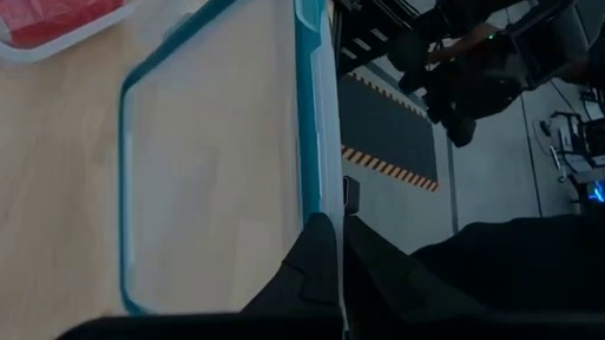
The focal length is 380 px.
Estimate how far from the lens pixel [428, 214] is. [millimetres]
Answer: Estimated at 2221 millimeters.
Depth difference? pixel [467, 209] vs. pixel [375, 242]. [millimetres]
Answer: Depth difference is 2488 millimeters.
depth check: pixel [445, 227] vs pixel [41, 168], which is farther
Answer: Probably pixel [445, 227].
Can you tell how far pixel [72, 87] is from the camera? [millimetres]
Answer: Roughly 351 millimeters from the viewpoint.
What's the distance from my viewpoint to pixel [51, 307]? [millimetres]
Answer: Pixel [51, 307] sits about 306 millimeters away.
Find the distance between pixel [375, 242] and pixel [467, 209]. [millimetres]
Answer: I'd say 2732 millimeters.
